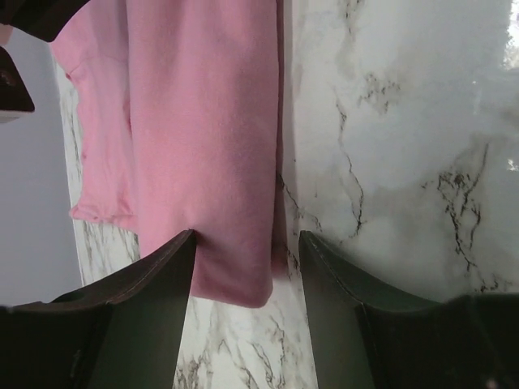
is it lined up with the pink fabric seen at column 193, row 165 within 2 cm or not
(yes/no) no
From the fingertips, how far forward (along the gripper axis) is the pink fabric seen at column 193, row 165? About 27 mm, forward only.
